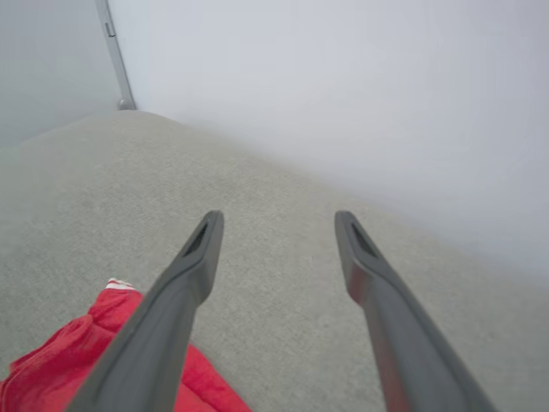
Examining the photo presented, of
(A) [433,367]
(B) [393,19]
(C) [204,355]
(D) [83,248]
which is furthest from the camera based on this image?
(B) [393,19]

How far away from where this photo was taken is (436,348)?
0.200 ft

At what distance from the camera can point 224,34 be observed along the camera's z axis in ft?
1.982

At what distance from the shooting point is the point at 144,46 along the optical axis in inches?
30.86

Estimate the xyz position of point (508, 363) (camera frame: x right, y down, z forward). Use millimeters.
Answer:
(221, 149, 256)

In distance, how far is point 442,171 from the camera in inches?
19.12

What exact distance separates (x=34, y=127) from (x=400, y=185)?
3.152ft

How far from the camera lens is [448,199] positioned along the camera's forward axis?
503 mm

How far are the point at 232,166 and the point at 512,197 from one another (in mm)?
460

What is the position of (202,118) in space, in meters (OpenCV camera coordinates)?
(-0.203, -0.249, 0.791)

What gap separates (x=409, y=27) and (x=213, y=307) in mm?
470

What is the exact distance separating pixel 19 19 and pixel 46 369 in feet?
2.766

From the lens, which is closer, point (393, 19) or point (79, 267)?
point (79, 267)

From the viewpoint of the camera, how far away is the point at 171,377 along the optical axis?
0.065 m

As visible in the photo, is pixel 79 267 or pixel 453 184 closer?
pixel 79 267

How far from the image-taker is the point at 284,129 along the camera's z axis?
63.7 centimetres

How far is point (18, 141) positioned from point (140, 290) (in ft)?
2.547

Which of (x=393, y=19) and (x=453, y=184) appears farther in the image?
(x=453, y=184)

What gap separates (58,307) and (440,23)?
58.4 cm

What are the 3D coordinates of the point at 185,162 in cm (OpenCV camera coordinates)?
(-14.8, -7.3, 46.7)

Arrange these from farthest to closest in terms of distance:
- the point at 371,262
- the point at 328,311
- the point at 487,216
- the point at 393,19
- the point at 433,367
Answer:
the point at 487,216 → the point at 393,19 → the point at 328,311 → the point at 371,262 → the point at 433,367

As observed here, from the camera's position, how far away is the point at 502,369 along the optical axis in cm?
25.0

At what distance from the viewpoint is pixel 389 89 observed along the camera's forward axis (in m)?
0.468
